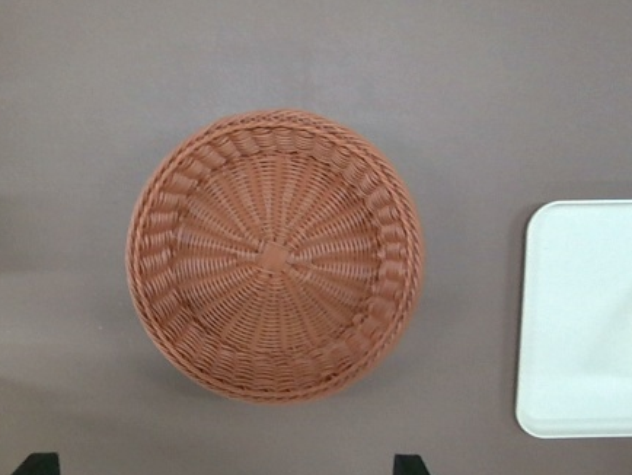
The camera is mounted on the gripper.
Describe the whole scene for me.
A round, reddish-brown woven basket sits on a plain grey-brown surface, seen from above. To its right is a white, tray-like object with rounded corners, partly cut off by the edge of the photo. Two dark gripper tips show at the bottom edge.

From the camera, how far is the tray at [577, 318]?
approximately 25.0 inches

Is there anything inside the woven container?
No, it's empty

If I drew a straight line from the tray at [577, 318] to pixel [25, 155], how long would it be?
approximately 24.5 inches

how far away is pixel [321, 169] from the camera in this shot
approximately 23.2 inches

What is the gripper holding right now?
Nothing

